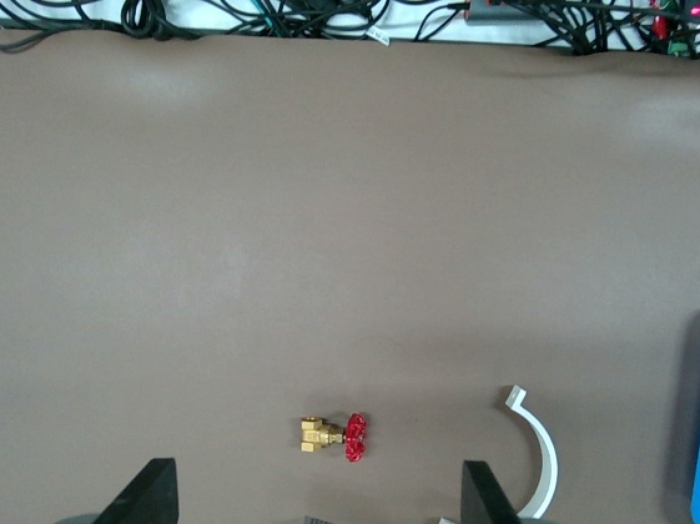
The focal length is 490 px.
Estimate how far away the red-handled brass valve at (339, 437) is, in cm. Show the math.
Real span ≈ 7.0 cm
Edge pixels: (302, 437), (364, 437)
Span in pixels = 364 - 302 = 62 px
Distance from the camera = focal length × real span / span in pixels = 490 × 7.0 / 62 = 55.3 cm
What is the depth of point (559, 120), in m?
0.565
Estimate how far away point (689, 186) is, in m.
0.563
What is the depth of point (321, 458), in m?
0.562
